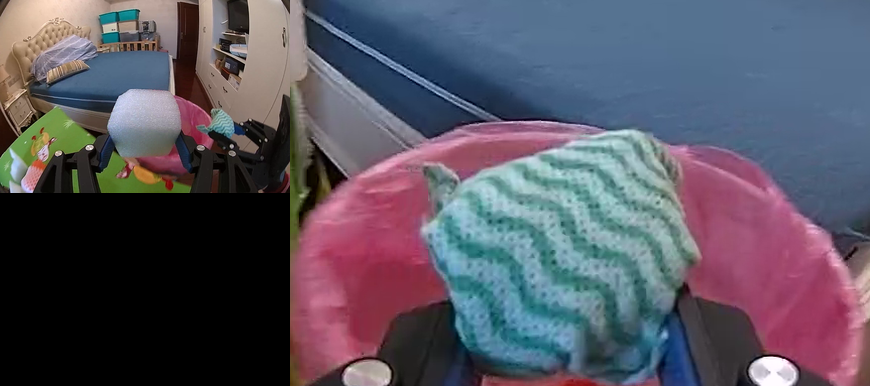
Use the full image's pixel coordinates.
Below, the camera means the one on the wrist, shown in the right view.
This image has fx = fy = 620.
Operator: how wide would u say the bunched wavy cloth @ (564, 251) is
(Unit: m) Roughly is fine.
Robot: Approximately 0.04 m
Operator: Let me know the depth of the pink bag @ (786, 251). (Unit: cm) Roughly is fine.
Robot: Approximately 27 cm
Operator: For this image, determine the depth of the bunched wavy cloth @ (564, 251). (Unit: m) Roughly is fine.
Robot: Approximately 0.09 m
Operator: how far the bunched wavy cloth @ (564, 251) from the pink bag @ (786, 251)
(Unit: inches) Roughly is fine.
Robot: Approximately 8 in
